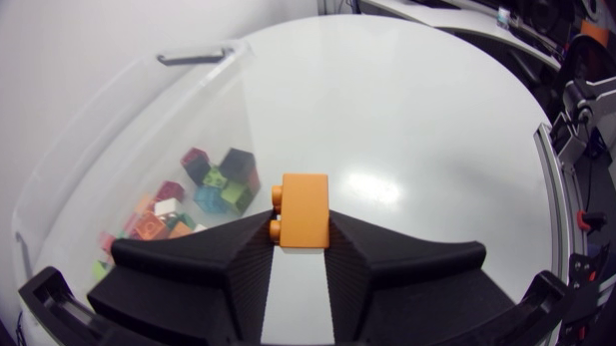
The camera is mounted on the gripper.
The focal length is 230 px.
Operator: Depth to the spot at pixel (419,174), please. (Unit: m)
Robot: 0.273 m
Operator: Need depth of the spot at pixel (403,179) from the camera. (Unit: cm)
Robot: 27.2 cm
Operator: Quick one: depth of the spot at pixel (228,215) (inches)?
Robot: 8.9 in
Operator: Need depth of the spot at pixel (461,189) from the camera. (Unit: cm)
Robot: 25.2 cm
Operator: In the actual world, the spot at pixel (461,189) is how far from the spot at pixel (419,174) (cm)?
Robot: 6.5 cm
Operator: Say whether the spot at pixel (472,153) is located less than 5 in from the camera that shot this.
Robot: No
